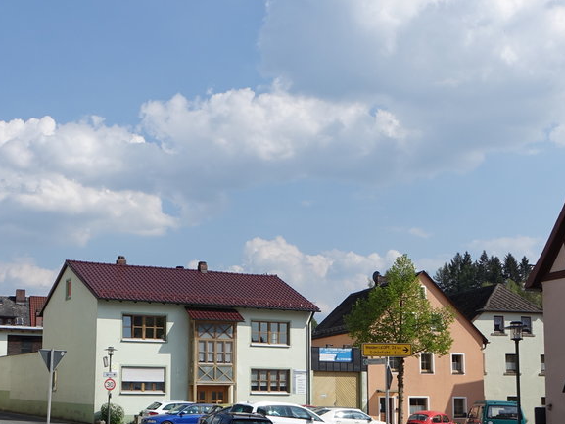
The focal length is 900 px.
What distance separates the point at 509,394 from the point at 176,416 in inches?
1048

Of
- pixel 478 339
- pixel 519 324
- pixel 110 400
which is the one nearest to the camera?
pixel 519 324

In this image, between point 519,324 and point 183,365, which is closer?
point 519,324

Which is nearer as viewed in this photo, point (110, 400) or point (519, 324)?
point (519, 324)

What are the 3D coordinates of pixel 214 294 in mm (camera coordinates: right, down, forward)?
(-4035, 4926, 53504)

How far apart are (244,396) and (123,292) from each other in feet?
30.2

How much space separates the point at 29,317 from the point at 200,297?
2536cm

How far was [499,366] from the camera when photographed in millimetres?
60055

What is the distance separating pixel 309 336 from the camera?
54742mm

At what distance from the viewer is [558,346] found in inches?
870

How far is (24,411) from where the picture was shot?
185ft

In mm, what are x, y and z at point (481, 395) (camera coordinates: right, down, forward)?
(12679, 11727, 57521)

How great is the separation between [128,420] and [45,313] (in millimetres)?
14884

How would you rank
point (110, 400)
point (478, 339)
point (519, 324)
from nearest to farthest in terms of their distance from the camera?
point (519, 324)
point (110, 400)
point (478, 339)

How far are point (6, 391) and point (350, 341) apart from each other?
23.6 m

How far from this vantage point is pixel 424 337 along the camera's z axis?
41.2m

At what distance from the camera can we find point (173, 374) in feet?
165

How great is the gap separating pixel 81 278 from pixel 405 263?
19.5 metres

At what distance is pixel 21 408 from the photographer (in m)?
56.8

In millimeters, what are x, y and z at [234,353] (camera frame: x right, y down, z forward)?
(-2794, 8268, 51970)

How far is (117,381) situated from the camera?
4826 cm

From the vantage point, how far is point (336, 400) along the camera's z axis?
54190 mm
